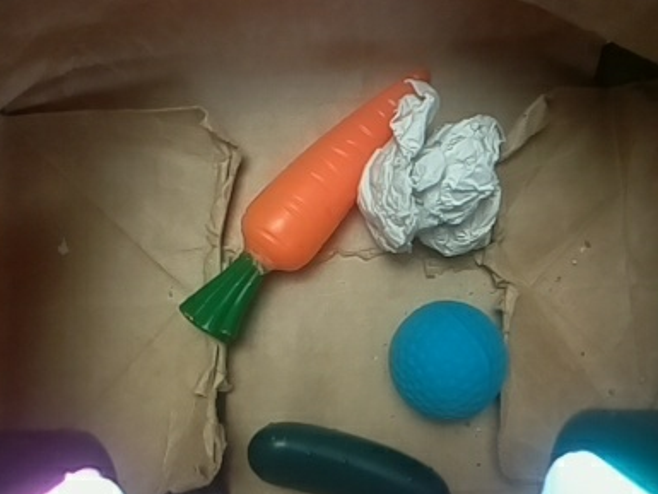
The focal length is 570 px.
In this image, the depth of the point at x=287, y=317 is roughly 21 cm.
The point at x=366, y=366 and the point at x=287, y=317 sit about 3 cm from each other.
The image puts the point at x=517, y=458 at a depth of 20 cm.
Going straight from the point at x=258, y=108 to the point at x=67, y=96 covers 7 cm.
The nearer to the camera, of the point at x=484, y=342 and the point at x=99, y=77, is the point at x=484, y=342.
